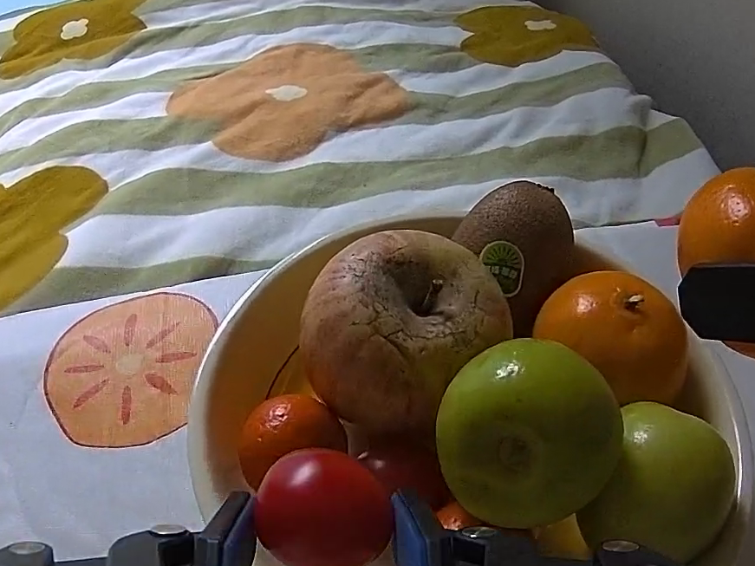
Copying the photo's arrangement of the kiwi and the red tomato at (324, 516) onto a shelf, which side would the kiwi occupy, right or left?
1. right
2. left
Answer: 1
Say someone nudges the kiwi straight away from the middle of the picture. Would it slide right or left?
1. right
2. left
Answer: 1
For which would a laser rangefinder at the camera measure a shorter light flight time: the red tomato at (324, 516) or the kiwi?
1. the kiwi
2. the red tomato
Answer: 2
